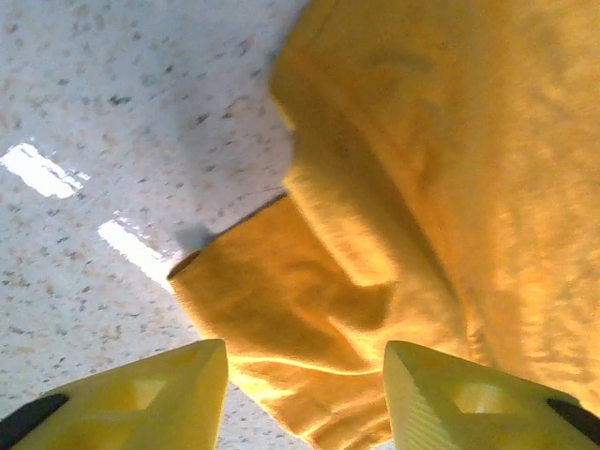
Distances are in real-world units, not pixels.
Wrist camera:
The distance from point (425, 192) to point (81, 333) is 15.2 cm.
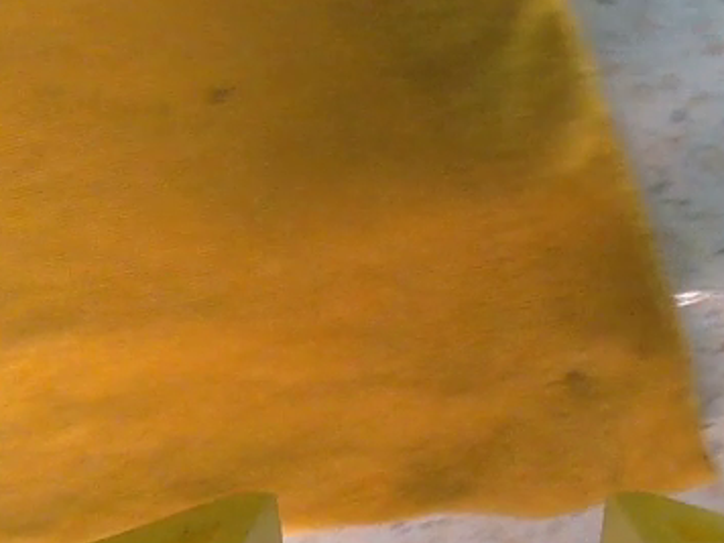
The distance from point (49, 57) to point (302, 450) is 7.6 cm.
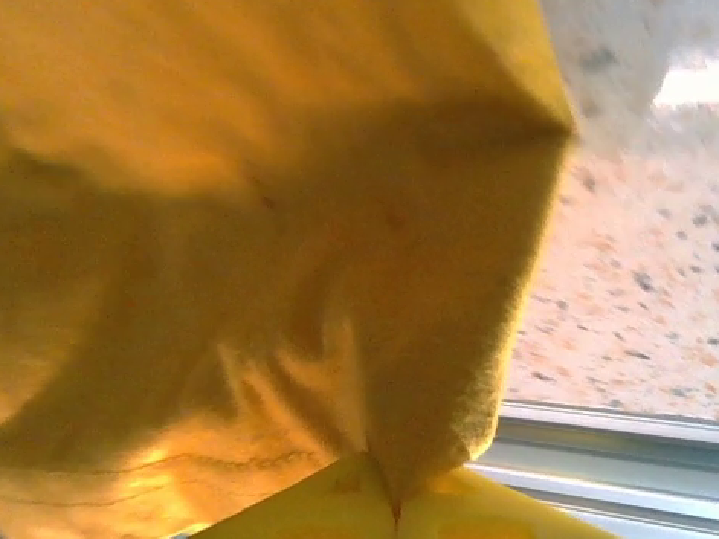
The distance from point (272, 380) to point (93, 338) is 5.3 cm.
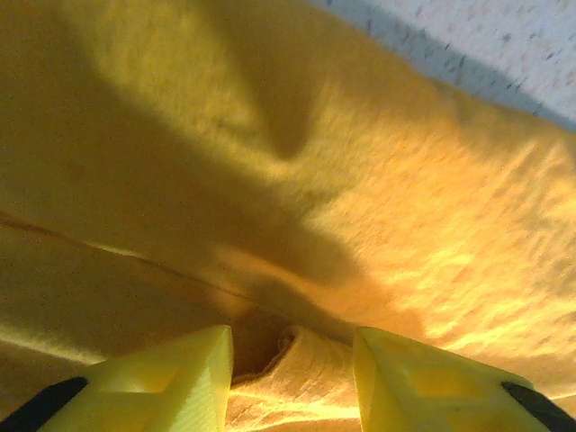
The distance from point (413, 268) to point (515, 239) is 4.9 cm.
